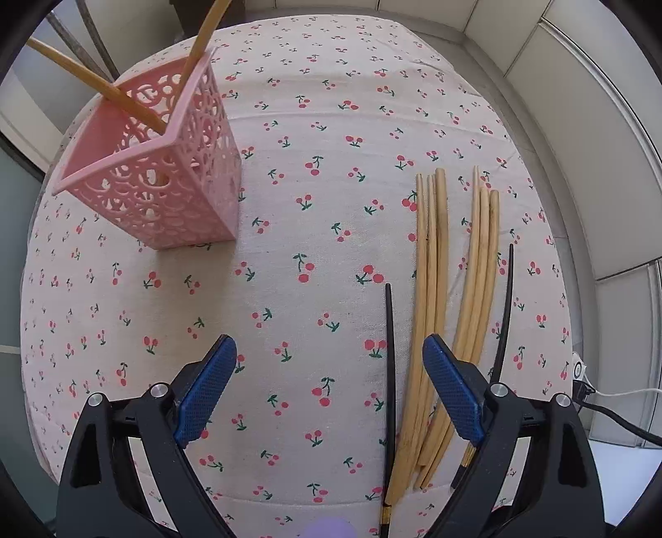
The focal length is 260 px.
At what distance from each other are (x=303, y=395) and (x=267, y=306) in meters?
0.06

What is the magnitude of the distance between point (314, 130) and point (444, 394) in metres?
0.20

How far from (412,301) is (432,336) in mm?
54

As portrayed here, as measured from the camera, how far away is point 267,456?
0.418 feet

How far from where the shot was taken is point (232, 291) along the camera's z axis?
15.2 cm

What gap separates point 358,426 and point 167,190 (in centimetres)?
16.3

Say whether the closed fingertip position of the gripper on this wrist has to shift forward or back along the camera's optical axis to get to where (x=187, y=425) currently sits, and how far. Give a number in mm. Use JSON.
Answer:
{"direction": "back", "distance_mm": 72}

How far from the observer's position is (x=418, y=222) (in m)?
0.17

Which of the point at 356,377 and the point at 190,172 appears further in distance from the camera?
the point at 356,377

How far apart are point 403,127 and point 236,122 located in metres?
0.15

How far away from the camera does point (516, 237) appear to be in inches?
6.91

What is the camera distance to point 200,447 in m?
0.12

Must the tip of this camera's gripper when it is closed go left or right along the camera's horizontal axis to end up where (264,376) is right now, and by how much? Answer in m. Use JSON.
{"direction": "left", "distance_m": 0.040}

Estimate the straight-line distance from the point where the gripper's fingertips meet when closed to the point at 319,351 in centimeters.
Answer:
2.2

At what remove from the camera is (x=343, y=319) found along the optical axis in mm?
152

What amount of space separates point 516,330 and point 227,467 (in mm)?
233

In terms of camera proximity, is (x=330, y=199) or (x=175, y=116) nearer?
(x=175, y=116)

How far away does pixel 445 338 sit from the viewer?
15.3 cm

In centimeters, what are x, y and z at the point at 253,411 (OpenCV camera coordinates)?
(-4.8, 8.7, 13.5)

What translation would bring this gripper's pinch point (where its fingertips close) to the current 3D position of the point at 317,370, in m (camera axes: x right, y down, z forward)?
(-0.008, 0.025, 0.013)

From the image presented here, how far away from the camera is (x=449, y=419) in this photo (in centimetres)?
13.6

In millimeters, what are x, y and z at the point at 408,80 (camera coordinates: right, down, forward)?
(82, -202, 206)

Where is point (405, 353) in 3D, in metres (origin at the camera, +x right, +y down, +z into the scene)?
(0.046, 0.052, 0.149)

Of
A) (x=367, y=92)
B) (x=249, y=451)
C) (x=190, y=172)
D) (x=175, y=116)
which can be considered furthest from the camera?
(x=367, y=92)

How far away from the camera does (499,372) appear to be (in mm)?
147

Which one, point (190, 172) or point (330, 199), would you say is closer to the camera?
point (190, 172)

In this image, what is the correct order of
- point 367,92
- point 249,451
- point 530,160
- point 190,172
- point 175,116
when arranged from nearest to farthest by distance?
point 175,116
point 190,172
point 249,451
point 367,92
point 530,160
